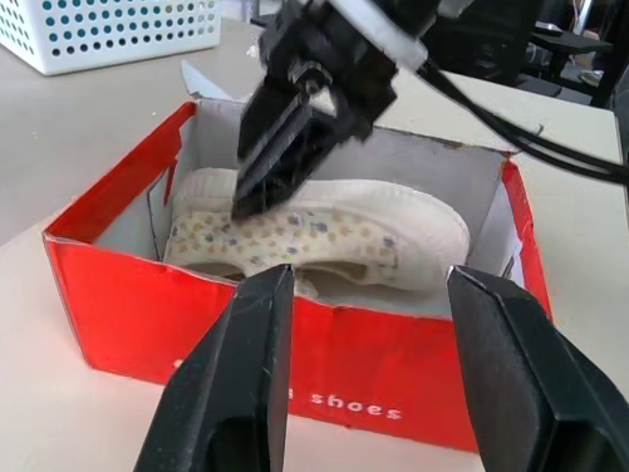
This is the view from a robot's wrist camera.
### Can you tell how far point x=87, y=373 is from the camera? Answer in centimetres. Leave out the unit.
23.1

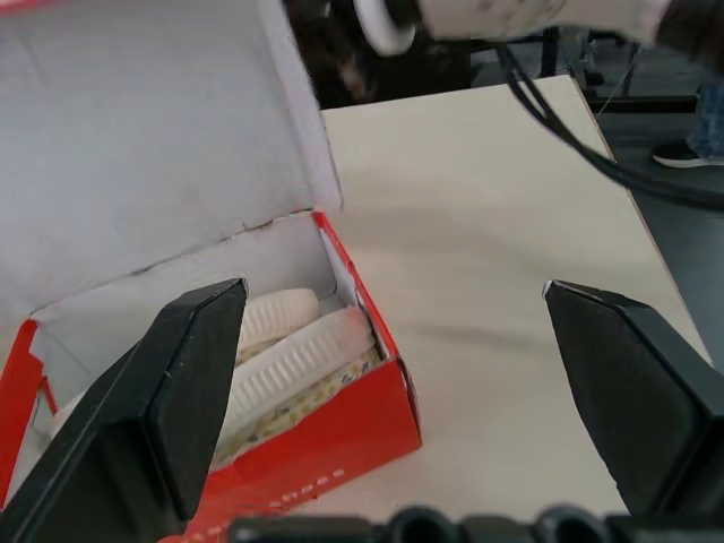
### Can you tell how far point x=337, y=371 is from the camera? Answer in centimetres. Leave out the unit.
23.3

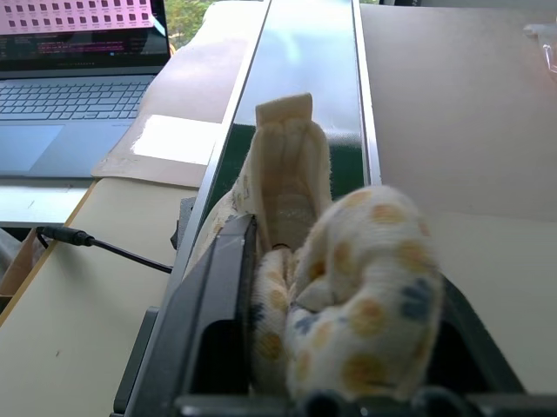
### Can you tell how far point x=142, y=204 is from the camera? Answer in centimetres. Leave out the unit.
25.4

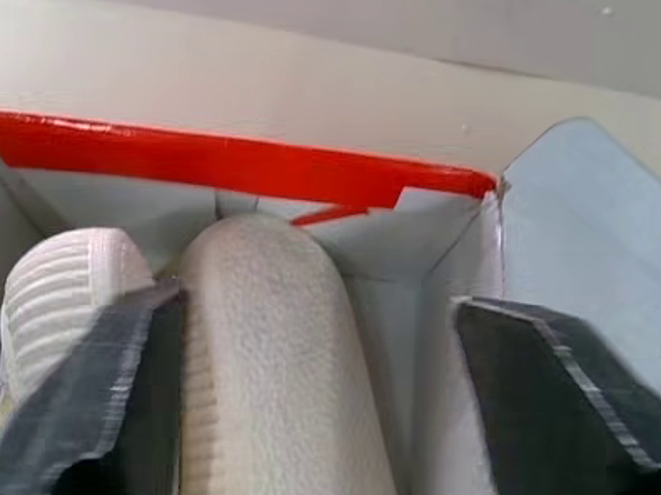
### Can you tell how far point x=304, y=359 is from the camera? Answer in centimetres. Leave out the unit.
18.3

